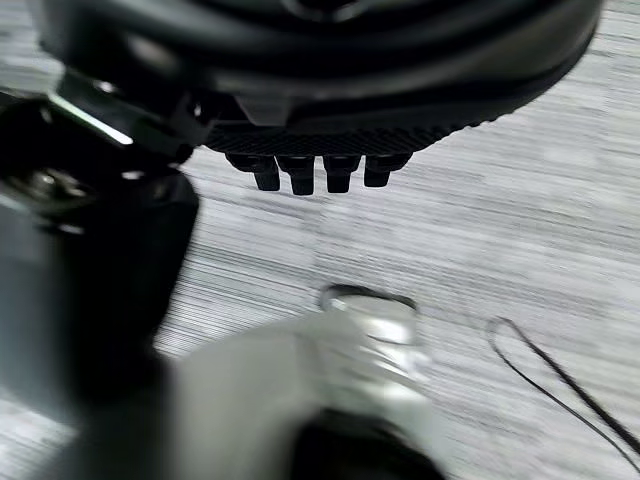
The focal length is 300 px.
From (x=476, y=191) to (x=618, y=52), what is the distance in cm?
37.0

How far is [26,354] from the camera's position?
0.214 ft

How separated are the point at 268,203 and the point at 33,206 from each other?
2.026 feet

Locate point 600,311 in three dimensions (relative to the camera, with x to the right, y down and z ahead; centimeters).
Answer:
(52.8, 11.7, 56.5)

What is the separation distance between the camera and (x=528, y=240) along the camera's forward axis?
58.4 cm

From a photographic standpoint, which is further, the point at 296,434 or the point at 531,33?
the point at 296,434

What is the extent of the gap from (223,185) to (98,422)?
0.651 metres

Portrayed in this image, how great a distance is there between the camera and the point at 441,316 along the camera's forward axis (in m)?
0.604

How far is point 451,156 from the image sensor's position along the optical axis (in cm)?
60.5

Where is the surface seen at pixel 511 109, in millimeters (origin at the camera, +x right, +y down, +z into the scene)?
(40, -29, 63)

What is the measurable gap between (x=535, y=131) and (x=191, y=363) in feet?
2.350

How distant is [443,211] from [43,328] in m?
0.631

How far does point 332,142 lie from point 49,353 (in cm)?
8.0

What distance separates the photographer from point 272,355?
0.334ft

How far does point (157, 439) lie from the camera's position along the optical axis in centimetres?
8.8

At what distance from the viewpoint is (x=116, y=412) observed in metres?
0.071

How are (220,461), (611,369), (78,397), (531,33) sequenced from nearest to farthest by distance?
(531,33) → (78,397) → (220,461) → (611,369)

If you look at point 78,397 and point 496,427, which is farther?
point 496,427

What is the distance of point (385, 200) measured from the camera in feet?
2.037

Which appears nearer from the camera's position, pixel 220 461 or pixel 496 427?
pixel 220 461

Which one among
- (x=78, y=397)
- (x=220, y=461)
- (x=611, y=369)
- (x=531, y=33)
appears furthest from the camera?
(x=611, y=369)

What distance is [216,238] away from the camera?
26.48 inches

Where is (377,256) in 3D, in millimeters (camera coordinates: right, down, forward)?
(120, 15, 622)
